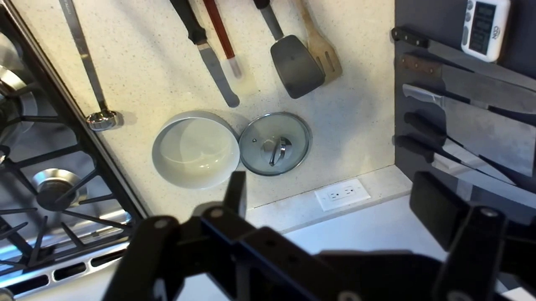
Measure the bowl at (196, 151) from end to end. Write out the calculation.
True size ≈ 17.9 cm
Opposite edges: (152, 150), (239, 150)
Size in the image = 239 − 152 = 87 px
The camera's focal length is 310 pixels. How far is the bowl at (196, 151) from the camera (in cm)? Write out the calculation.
Depth = focal length × true size / size in the image = 310 × 17.9 / 87 = 63.8 cm
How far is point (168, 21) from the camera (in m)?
0.539
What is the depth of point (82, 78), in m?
0.563
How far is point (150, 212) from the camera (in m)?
0.765
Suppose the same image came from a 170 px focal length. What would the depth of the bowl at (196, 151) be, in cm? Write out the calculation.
Depth = focal length × true size / size in the image = 170 × 17.9 / 87 = 35.0 cm
